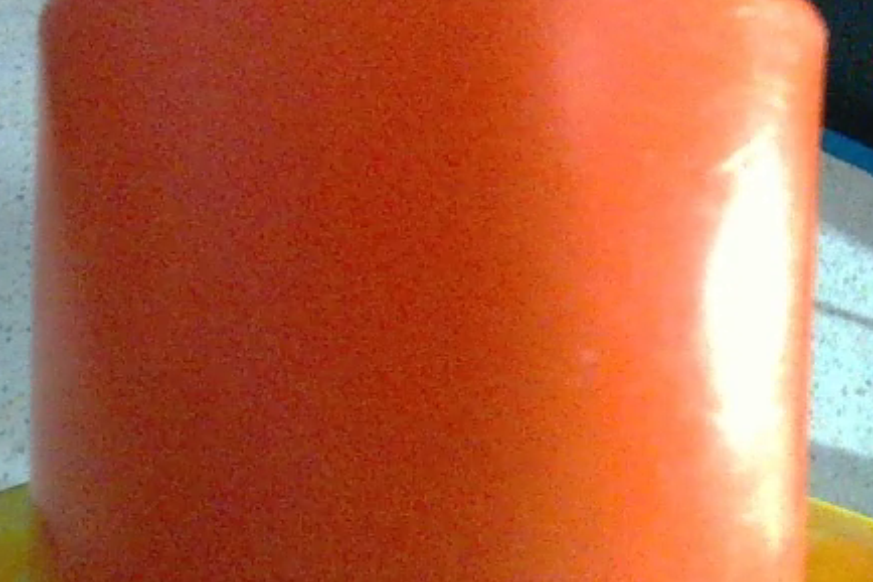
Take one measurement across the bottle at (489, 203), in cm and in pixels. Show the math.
True size ≈ 5.7 cm
Endpoints: (37, 203), (815, 203)
Size in the image = 815 − 37 = 778 px
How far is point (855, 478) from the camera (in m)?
0.347
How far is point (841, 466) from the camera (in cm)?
35.0
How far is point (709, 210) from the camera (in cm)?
4.9
